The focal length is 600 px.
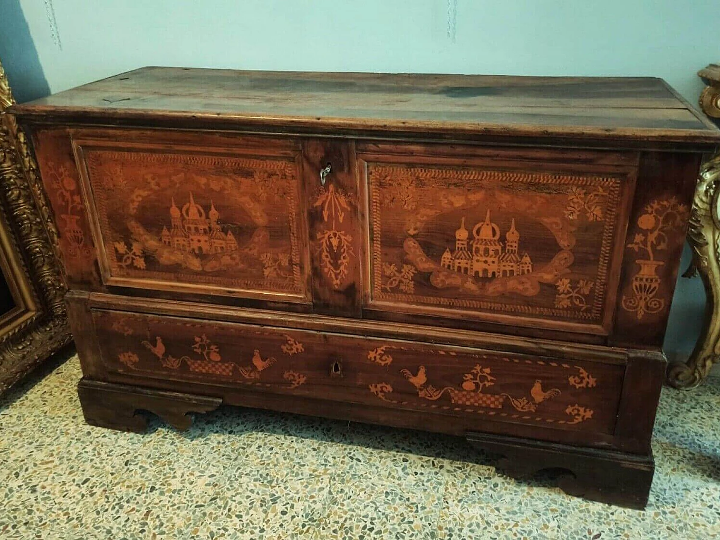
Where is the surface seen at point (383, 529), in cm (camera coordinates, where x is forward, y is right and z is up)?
(143, 6, -61)

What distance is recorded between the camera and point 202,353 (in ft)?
5.35

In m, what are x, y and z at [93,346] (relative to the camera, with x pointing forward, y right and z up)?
(1.70, -0.74, -0.21)

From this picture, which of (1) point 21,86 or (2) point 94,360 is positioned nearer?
(2) point 94,360

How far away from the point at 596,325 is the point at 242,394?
94 cm

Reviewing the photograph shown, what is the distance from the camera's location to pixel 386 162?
133 centimetres

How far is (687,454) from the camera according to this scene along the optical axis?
1627 mm

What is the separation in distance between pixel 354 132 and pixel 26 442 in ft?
4.28

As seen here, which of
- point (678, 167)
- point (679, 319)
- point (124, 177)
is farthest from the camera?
point (679, 319)

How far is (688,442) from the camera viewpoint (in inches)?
65.7

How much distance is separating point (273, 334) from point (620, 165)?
2.98 ft

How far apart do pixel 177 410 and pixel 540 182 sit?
1.16 meters

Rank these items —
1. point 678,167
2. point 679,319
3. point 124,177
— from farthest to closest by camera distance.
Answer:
point 679,319 → point 124,177 → point 678,167

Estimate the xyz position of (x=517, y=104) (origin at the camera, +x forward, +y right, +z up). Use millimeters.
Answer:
(1385, 363, 382)

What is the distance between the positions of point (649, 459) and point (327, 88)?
1.23m

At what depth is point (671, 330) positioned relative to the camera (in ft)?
6.35

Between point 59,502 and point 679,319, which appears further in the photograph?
point 679,319

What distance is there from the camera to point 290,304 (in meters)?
1.53

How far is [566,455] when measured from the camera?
1473 mm

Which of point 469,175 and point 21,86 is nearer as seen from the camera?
point 469,175

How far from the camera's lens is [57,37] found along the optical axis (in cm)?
198

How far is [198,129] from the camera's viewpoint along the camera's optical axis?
54.5 inches

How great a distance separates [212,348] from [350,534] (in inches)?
23.3
